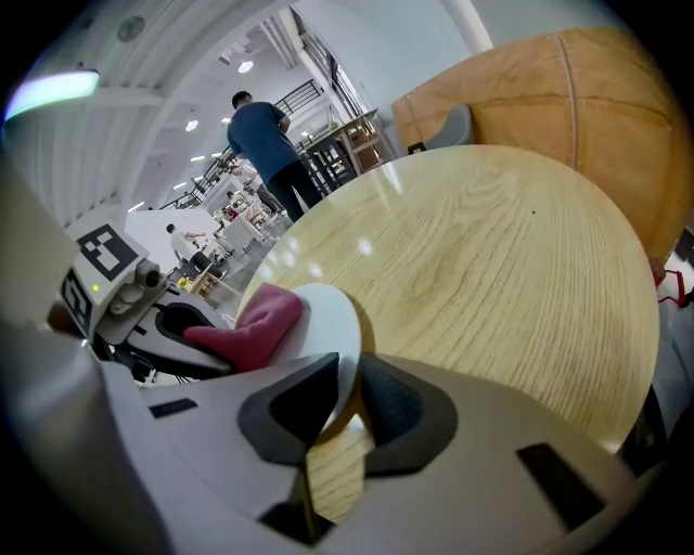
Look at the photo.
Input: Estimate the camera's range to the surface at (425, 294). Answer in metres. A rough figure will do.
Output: 0.12
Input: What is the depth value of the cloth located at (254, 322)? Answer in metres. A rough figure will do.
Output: 0.15
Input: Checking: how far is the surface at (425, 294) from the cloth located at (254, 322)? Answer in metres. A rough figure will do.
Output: 0.16
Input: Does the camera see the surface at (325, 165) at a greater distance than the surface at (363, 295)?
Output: Yep.
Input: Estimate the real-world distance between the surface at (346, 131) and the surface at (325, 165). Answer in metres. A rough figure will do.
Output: 0.65
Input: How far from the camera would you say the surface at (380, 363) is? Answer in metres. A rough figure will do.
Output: 0.09
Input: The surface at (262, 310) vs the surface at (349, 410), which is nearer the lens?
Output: surface at (349, 410)
